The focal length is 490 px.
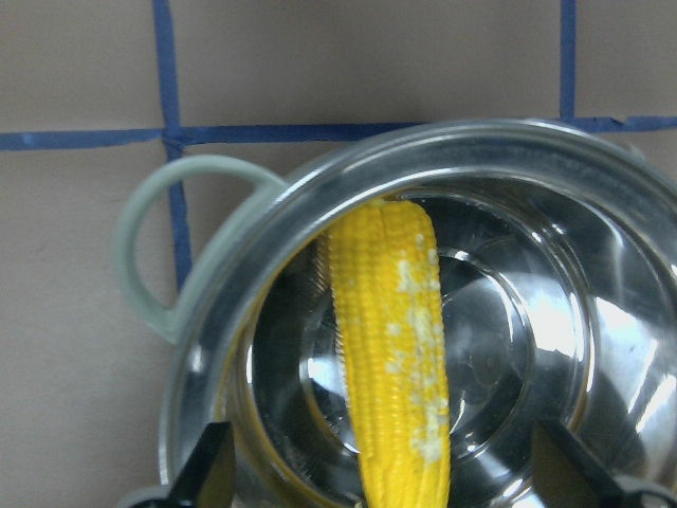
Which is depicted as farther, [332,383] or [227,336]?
[332,383]

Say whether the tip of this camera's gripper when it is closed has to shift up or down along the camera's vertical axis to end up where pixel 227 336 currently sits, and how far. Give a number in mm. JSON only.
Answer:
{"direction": "up", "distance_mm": 30}

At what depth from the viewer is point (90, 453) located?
303mm

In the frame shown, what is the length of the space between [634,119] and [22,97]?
369 millimetres

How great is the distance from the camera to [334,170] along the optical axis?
16.2 centimetres

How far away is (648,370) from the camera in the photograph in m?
0.233

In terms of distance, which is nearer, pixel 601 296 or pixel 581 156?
pixel 581 156

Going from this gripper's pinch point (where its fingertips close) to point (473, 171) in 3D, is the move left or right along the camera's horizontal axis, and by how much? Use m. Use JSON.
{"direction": "right", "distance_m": 0.035}

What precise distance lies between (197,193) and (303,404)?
137mm

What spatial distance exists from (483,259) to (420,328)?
0.260 ft

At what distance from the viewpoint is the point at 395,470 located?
0.218 metres

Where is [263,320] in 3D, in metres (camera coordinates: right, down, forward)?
(-0.039, 0.033, 0.250)

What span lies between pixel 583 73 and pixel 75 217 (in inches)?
12.64

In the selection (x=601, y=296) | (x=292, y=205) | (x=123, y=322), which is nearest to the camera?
(x=292, y=205)

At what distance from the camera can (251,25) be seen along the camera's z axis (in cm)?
28.1

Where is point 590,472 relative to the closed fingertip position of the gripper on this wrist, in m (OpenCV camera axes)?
(0.046, -0.007, -0.046)

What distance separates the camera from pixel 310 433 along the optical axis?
0.268m

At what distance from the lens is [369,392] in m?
0.219

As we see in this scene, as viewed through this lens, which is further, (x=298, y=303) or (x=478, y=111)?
(x=478, y=111)

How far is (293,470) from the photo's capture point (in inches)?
9.97

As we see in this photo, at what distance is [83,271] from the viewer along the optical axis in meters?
0.288

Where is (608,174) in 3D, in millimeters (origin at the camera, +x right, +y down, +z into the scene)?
(98, -30, 179)

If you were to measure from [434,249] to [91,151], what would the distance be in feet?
0.660

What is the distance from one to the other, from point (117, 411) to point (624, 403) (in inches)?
11.27

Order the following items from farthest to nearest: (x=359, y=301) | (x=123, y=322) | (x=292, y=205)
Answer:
(x=123, y=322), (x=359, y=301), (x=292, y=205)

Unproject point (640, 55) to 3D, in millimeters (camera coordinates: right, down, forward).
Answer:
(191, -128, 312)

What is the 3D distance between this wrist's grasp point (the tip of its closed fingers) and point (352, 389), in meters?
0.066
